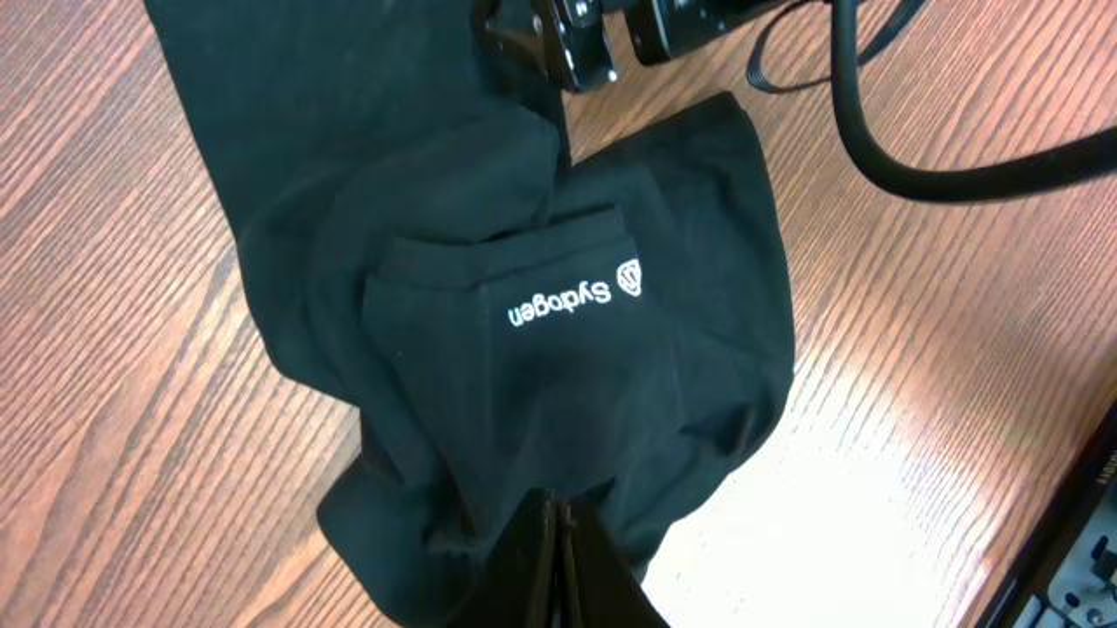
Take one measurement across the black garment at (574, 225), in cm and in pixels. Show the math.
Physical span ≈ 29.1 cm
Endpoints: (260, 331), (763, 163)
Apparent span = √((763 − 260)² + (331 − 163)²) = 530 px
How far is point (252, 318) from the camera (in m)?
0.30
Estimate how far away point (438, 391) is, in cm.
27.9
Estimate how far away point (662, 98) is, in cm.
32.9
